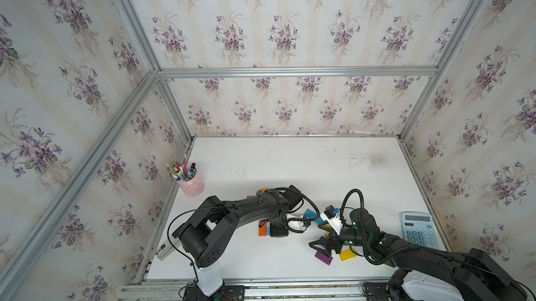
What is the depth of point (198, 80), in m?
1.024
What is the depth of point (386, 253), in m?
0.610
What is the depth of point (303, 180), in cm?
105.3
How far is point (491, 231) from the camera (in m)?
0.761
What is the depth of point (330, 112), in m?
1.197
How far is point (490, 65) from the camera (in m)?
0.761
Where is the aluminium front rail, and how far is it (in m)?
(260, 295), 0.764 m
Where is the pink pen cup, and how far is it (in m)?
(194, 186), 0.949 m
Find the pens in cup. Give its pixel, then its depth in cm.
(185, 172), 97.0 cm
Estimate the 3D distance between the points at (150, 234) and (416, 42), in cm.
134.7
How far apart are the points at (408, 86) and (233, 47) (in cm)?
80.6
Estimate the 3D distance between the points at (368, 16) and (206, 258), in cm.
95.8
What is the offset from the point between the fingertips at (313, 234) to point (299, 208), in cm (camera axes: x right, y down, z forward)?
-5.2, -9.7, -1.8
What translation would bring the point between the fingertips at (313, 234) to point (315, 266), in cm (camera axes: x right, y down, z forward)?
0.8, 12.1, 1.5
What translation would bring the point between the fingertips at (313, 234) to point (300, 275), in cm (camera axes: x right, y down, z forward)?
-4.8, 14.2, -1.0
